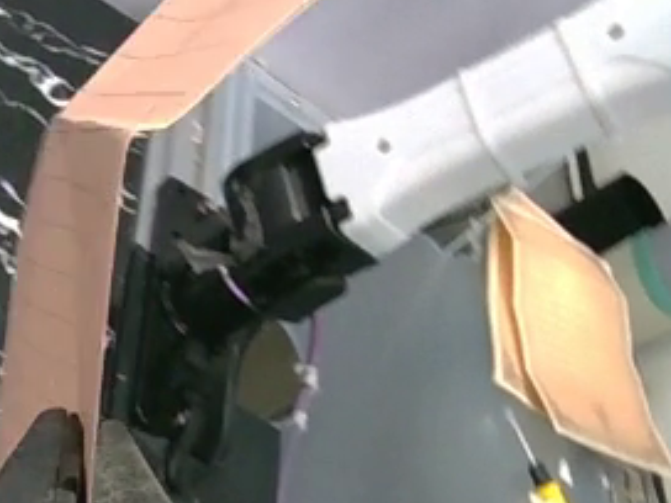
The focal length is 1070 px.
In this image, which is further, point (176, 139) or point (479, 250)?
point (479, 250)

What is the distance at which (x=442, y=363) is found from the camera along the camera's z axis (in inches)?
34.90

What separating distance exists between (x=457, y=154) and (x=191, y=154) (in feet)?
0.870

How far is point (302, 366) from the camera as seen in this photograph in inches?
29.42

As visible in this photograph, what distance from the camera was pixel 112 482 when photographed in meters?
0.110

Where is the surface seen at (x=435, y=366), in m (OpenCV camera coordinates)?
(0.075, 0.092, 0.882)

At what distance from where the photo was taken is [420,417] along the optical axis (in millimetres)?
828

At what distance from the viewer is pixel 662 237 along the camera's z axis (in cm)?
278.3

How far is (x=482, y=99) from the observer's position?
0.567 meters

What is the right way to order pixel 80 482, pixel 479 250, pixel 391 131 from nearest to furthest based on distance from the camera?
pixel 80 482, pixel 391 131, pixel 479 250

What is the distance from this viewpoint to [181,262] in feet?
2.144

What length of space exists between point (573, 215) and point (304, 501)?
257.4cm

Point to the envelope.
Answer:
[62,267]

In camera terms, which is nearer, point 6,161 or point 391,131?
point 391,131

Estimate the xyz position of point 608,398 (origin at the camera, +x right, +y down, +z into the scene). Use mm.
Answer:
(240, 135, 1039)

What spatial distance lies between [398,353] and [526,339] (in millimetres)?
175

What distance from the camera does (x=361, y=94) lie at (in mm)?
931

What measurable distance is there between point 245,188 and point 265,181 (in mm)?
14
